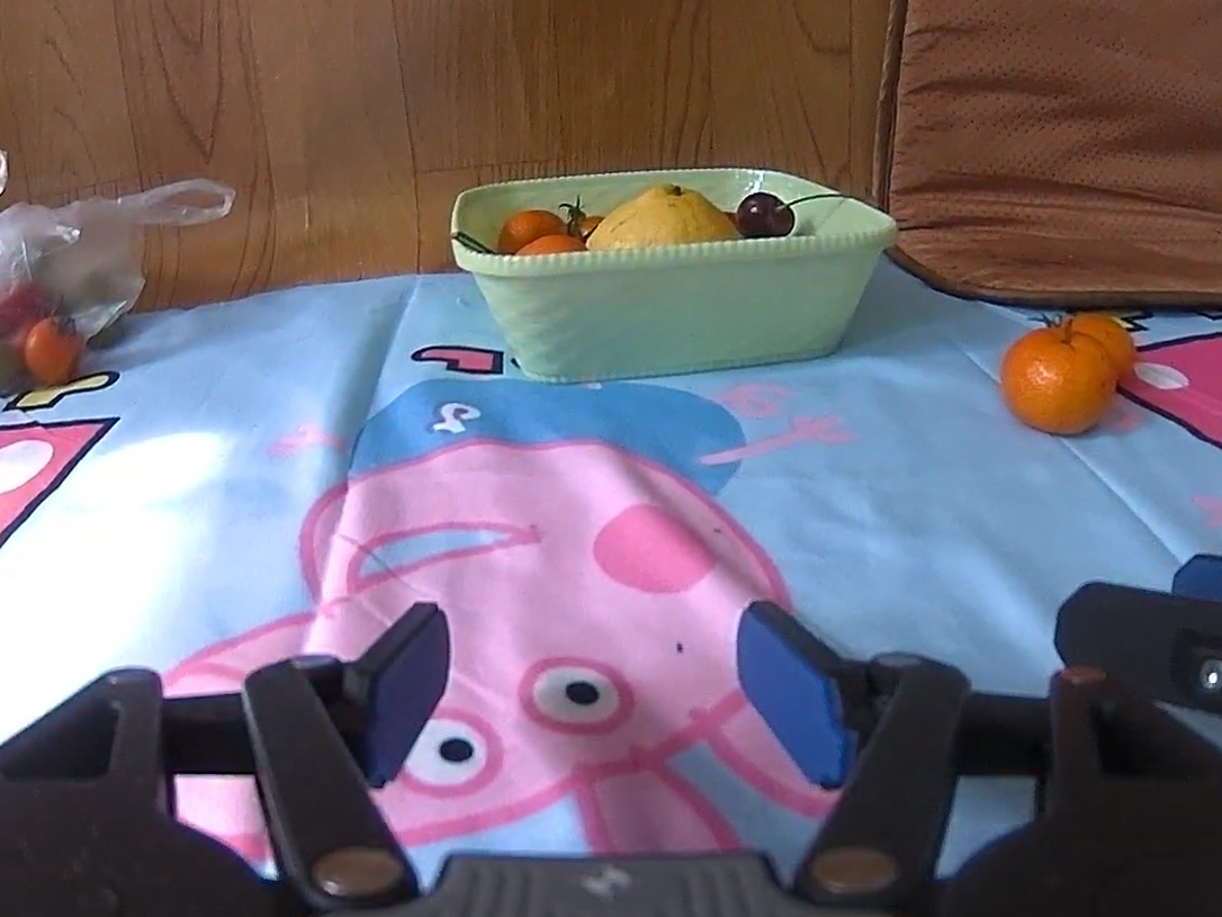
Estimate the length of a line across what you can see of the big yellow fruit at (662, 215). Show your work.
Actual size ~ 4.6 cm
Opposite edges: (600, 221), (720, 211)
Apparent size = sqrt((720 - 600)**2 + (221 - 211)**2) = 120 px
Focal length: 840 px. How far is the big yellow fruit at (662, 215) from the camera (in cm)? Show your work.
Depth = focal length * actual size / apparent size = 840 * 4.6 / 120 = 32.2 cm
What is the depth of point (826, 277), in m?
0.293
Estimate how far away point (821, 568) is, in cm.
20.3
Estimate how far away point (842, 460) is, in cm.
24.7
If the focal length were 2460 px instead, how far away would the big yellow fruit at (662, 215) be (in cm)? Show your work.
Depth = focal length * actual size / apparent size = 2460 * 4.6 / 120 = 94.3 cm
